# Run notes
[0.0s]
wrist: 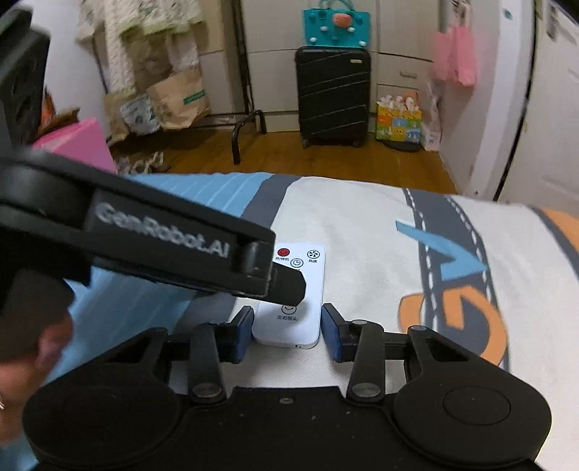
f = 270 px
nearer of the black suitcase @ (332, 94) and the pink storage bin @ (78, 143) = The pink storage bin
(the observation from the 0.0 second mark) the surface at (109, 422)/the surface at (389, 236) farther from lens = The surface at (389, 236)
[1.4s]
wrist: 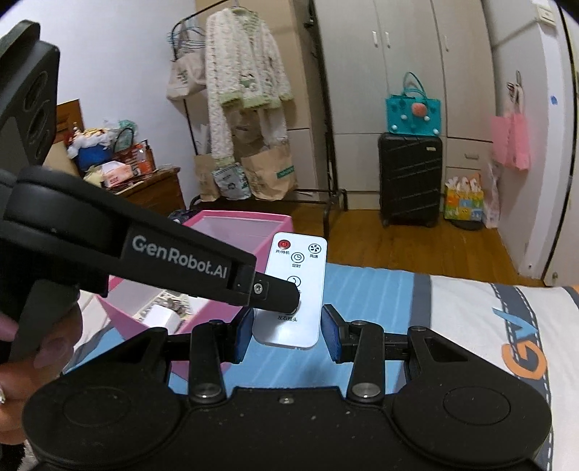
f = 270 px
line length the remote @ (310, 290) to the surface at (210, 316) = 18.4 cm
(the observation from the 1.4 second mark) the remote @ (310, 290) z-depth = 15.3 cm
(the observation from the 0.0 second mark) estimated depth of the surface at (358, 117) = 116.9 cm
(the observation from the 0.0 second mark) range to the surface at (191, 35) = 108.2 cm
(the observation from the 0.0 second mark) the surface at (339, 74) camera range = 102.3 cm
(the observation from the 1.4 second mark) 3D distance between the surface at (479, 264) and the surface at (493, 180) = 55.0 cm
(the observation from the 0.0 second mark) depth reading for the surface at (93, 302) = 18.2 cm
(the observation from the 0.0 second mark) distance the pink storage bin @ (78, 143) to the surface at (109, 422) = 32.9 cm
